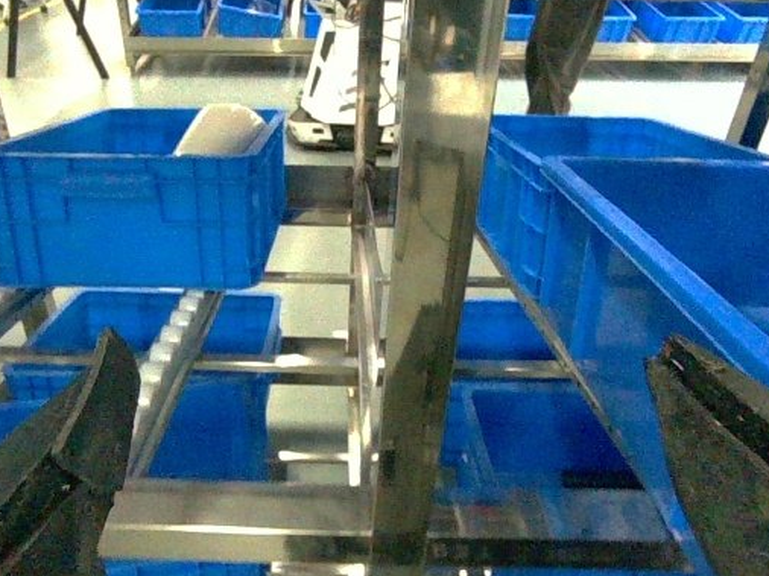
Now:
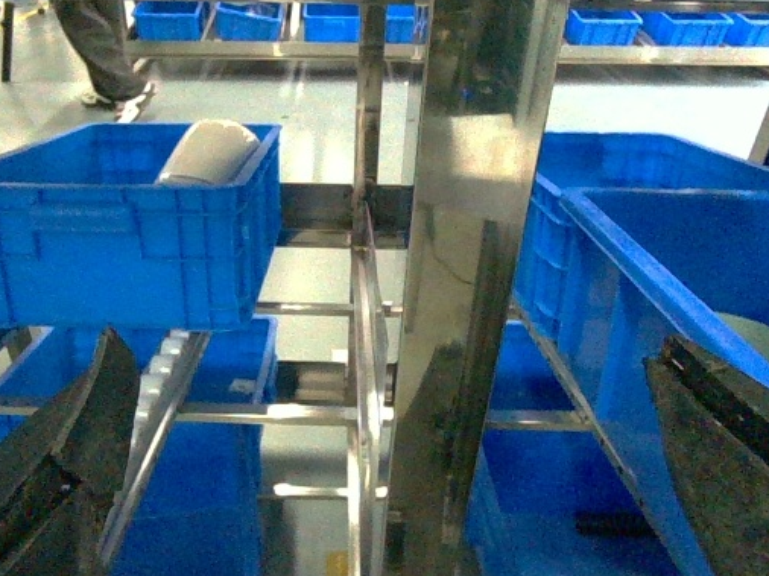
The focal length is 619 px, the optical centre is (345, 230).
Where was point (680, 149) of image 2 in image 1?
[659, 132]
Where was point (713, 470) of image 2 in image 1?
on the gripper
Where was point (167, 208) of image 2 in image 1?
[186, 176]
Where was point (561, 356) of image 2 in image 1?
[543, 311]
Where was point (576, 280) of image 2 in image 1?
[556, 241]
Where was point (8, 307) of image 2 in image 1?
[39, 269]
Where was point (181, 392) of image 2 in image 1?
[194, 352]
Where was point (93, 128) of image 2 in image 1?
[110, 112]
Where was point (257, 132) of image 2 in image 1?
[263, 116]
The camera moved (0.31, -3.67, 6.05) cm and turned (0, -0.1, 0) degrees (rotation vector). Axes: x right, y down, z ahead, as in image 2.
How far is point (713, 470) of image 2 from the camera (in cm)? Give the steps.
In image 1: it moves with the camera, so can't triangulate
Estimated depth: about 8.6 cm
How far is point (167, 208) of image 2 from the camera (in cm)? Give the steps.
In image 1: (186, 176)
Lens distortion: small
Corrected for the turn = (186, 176) rotated by (0, 0.1, 0) degrees = (187, 176)
Parallax in y = 176 - 208 = -32 px
Pixels from centre = 176 - 230 = -54 px
Depth = (focal length * move down - pixels from centre * move ahead) / parallax = (619 * (-3.67) - (-54) * 6.05) / (-32) = (-2271.73 - (-326.7)) / (-32) = -1945.03 / (-32) = 60.8 cm
